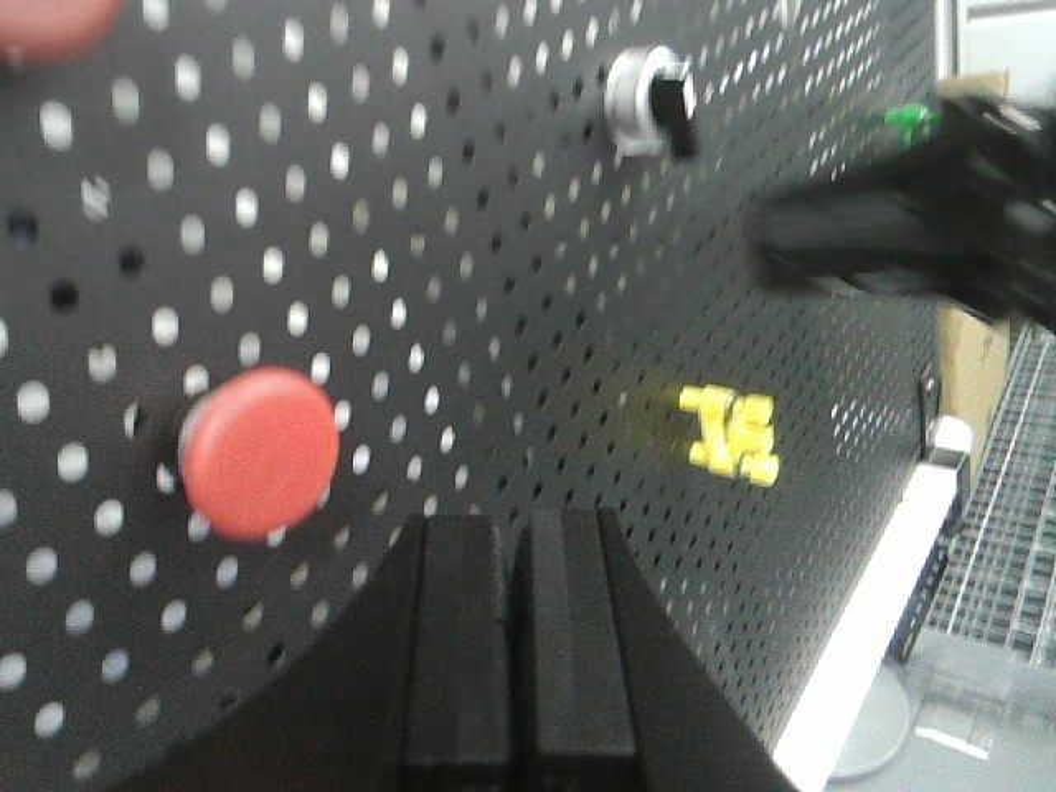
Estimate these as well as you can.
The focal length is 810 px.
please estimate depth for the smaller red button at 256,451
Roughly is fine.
0.20 metres
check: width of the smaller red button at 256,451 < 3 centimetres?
No
